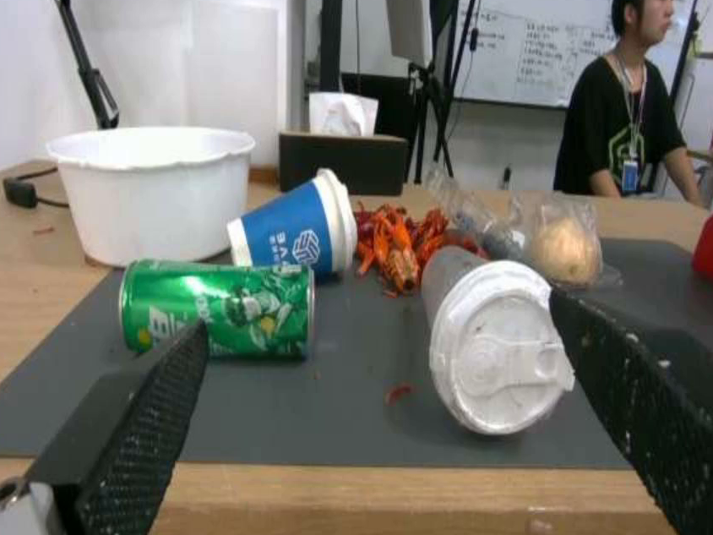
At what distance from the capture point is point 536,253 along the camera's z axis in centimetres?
48.9

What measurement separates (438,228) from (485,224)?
0.181 feet

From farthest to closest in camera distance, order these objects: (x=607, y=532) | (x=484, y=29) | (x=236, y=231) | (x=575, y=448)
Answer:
(x=484, y=29), (x=236, y=231), (x=575, y=448), (x=607, y=532)

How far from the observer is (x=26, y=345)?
32.0cm

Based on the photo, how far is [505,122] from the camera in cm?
282.2

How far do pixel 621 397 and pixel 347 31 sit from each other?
2.711 m

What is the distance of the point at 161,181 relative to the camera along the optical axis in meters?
0.396

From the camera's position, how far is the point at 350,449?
256 mm

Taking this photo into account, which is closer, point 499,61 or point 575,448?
point 575,448

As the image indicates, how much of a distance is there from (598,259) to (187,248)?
1.520 ft

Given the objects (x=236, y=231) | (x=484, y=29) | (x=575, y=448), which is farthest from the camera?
(x=484, y=29)

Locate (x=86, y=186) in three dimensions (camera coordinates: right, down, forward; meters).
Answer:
(-0.264, -0.060, 0.392)

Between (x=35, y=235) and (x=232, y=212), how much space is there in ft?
0.851

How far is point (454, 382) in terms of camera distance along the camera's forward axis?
0.254m

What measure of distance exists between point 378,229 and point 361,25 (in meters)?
2.269

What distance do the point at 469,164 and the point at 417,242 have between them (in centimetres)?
254.0

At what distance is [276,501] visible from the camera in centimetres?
22.1

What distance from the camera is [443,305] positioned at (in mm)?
262

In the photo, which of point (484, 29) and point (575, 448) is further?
point (484, 29)

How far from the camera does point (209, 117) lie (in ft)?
2.501

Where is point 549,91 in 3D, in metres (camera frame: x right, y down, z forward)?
(1.180, -0.806, 2.566)

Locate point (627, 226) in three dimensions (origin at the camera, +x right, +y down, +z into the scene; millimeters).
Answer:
(458, -52, 709)

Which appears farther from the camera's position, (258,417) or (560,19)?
(560,19)
